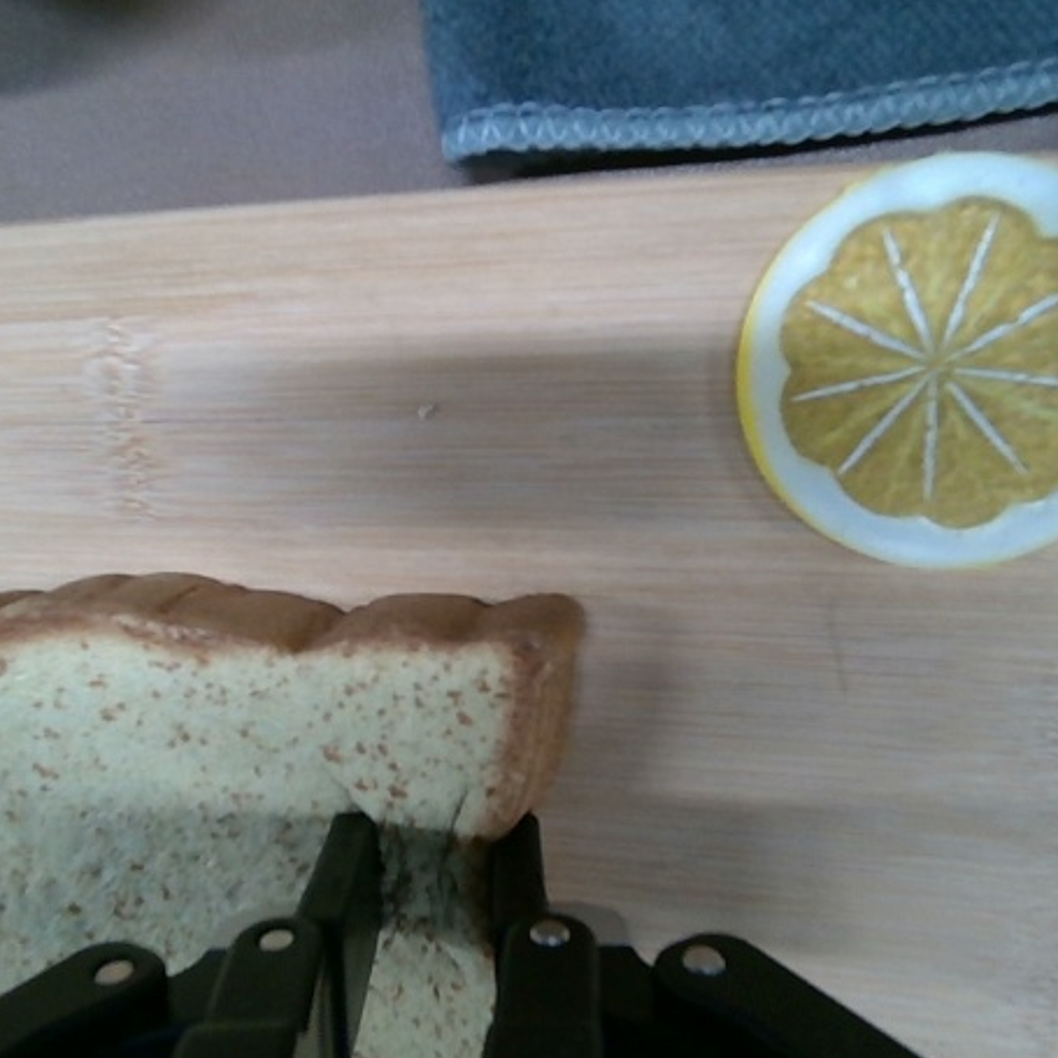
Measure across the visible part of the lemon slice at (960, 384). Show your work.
Real size ≈ 5.8 cm
Opposite edges: (960, 154), (960, 566)
Size in pixels = 566 - 154 = 412 px
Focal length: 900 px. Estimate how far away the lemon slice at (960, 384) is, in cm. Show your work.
Depth = focal length × real size / size in pixels = 900 × 5.8 / 412 = 12.7 cm
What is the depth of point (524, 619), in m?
0.146
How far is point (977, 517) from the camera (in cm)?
13.1
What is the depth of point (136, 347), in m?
0.158
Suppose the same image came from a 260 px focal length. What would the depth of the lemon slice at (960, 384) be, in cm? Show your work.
Depth = focal length × real size / size in pixels = 260 × 5.8 / 412 = 3.7 cm
